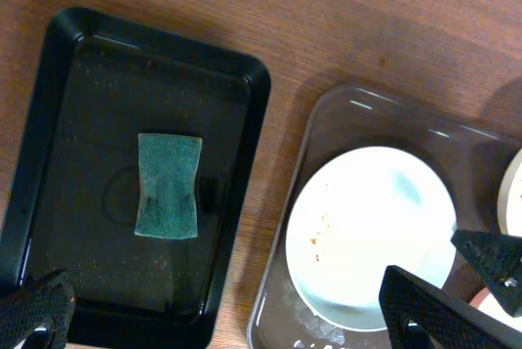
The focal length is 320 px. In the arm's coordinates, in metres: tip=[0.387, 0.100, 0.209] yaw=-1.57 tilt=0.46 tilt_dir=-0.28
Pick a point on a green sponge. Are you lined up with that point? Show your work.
Green sponge: pixel (168, 152)
Where the gripper would land: (197, 206)
Error right in the image ≈ -0.026 m
Error up in the image ≈ 0.048 m
Image right, in the arm's axes = (cos(yaw), sin(yaw)) = (cos(-1.57), sin(-1.57)) = (0.001, -1.000)
Image up, in the arm's axes = (-sin(yaw), cos(yaw)) = (1.000, 0.001)
Move = error right · image right + error up · image up = -0.026 · (0.001, -1.000) + 0.048 · (1.000, 0.001) = (0.048, 0.026) m
New position = tip + move = (0.387, 0.100) + (0.048, 0.026) = (0.435, 0.126) m
Length of the move = √(0.048² + 0.026²) = 0.055 m
Lined up (within 0.02 m)? 0.055 ≥ 0.02, so no
